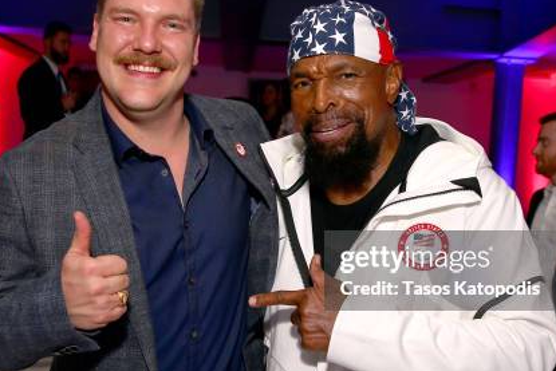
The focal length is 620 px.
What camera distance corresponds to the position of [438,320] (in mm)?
1443

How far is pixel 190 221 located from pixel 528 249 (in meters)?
0.84

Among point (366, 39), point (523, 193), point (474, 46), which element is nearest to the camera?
point (366, 39)

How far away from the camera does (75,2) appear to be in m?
7.59

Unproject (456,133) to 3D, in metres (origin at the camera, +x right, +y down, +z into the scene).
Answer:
(0.51, -0.15, 1.79)

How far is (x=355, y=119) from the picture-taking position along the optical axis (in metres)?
1.82

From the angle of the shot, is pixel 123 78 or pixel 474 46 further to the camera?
pixel 474 46

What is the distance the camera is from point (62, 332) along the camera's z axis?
127cm

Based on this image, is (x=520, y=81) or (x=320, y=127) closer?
(x=320, y=127)

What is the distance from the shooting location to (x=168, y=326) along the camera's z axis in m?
1.55

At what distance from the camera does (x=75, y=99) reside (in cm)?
439

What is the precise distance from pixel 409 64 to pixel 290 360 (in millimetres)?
9804

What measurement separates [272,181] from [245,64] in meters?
9.63

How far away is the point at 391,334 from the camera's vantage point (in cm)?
141

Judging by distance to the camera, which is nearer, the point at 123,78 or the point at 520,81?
the point at 123,78

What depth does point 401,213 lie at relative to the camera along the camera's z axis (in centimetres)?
155

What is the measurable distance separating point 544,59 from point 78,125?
1009cm

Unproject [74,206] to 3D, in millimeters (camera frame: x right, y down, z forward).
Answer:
(-481, 51, 1436)

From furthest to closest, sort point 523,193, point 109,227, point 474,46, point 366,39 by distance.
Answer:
1. point 523,193
2. point 474,46
3. point 366,39
4. point 109,227

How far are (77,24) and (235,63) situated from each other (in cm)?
388

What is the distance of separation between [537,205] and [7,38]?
25.9ft

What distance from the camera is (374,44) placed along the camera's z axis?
1829mm

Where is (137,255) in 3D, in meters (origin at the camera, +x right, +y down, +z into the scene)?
(-0.34, 0.17, 1.47)
